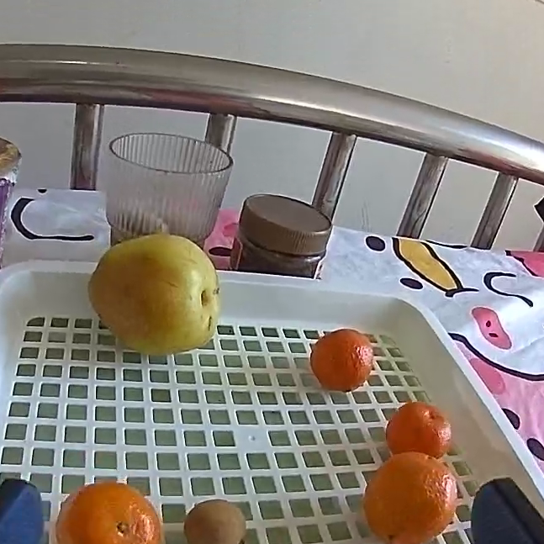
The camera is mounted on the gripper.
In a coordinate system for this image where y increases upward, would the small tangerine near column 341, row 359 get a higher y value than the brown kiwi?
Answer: yes
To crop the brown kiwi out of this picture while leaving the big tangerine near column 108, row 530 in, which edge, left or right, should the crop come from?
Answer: right
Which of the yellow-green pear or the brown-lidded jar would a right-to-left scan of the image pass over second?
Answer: the yellow-green pear
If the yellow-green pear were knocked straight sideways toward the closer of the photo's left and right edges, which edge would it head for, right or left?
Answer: left
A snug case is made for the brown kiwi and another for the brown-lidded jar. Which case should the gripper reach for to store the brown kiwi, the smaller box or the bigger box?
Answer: the smaller box
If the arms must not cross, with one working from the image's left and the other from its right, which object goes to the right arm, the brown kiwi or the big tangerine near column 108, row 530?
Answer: the brown kiwi
